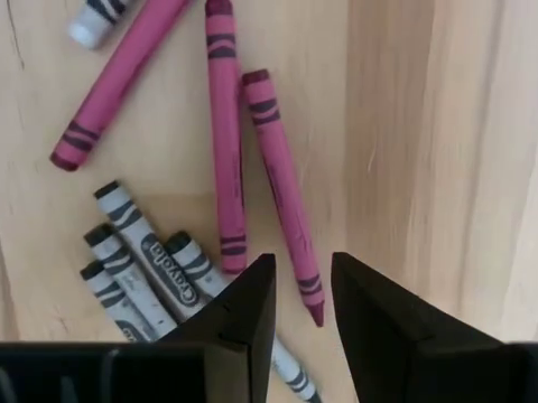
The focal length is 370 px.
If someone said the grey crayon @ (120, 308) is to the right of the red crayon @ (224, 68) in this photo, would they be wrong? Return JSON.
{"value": "yes"}
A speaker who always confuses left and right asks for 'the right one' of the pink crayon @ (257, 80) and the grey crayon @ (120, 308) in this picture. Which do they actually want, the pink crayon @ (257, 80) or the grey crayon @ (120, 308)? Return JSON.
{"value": "the grey crayon"}
